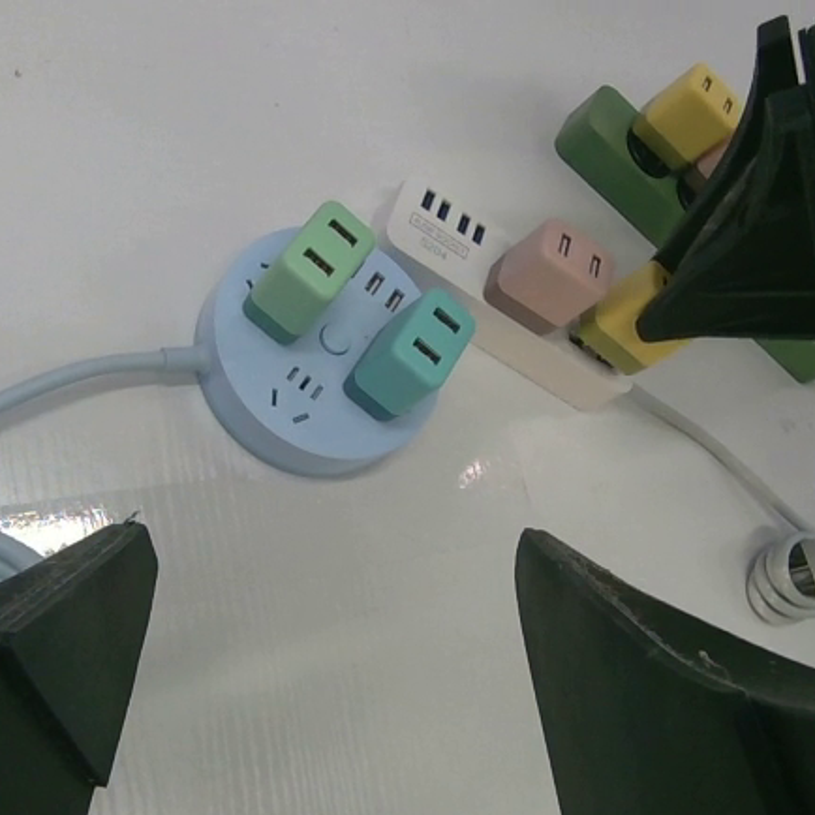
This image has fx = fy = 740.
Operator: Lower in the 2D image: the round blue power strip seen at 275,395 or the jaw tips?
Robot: the jaw tips
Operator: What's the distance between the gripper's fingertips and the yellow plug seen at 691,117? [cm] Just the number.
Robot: 38.9
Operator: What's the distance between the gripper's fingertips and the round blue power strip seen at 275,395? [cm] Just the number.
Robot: 15.6
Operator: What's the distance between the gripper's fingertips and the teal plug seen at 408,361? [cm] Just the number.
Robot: 13.6
